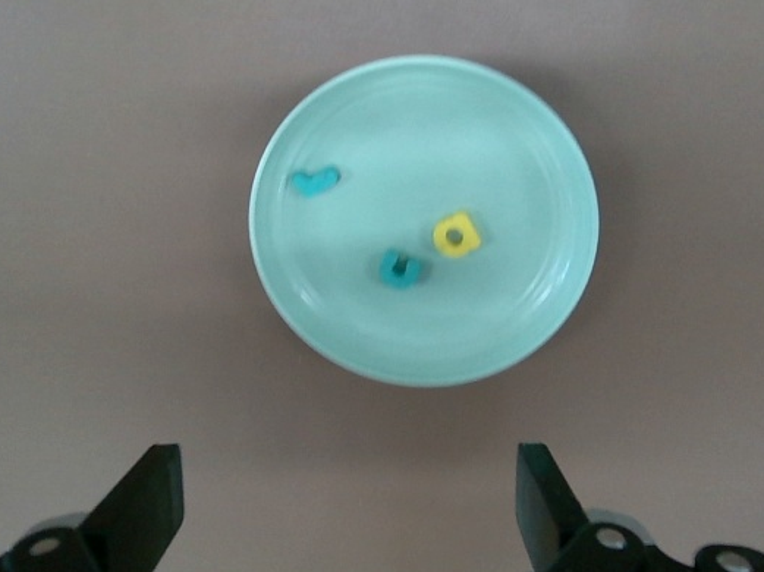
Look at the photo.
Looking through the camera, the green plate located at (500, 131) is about 31.4 centimetres away.
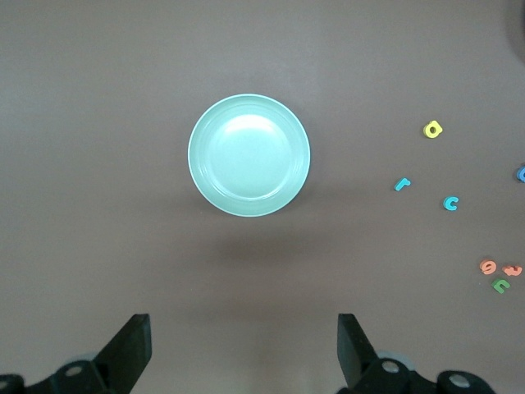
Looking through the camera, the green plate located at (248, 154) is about 53.3 centimetres away.
